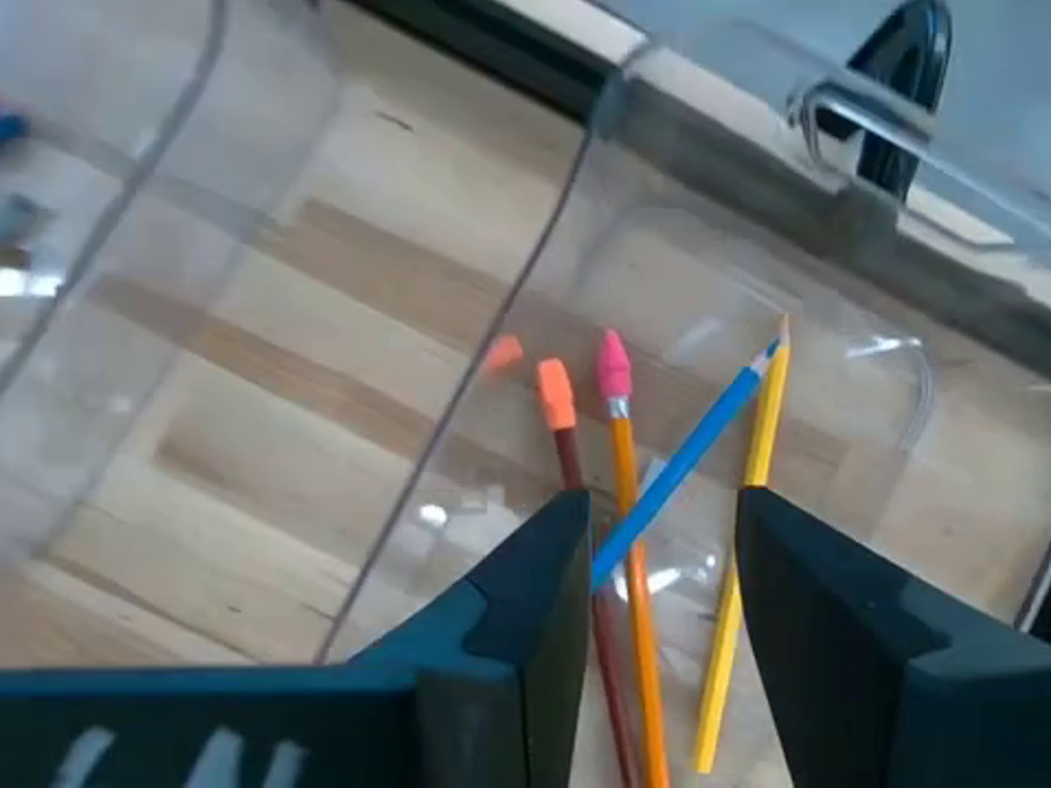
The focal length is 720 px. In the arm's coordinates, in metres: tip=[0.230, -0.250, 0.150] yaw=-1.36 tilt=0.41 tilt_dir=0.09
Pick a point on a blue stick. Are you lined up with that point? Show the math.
Blue stick: at (679, 473)
Spot straight below the gripper: (613, 464)
Error right in the picture ≈ 0.024 m
Error up in the picture ≈ -0.002 m
Picture right, in the arm's axes = (cos(yaw), sin(yaw)) = (cos(-1.36), sin(-1.36)) = (0.209, -0.978)
Picture up, in the arm's axes = (-sin(yaw), cos(yaw)) = (0.978, 0.209)
Move = error right × picture right + error up × picture up = 0.024 × (0.209, -0.978) + (-0.002) × (0.978, 0.209) = (0.003, -0.024) m
Goal = tip + move = (0.230, -0.250) + (0.003, -0.024) = (0.233, -0.274) m
Distance to move = √(0.003² + (-0.024)²) = 0.024 m
Lined up (within 0.02 m)? 0.024 ≥ 0.02, so no
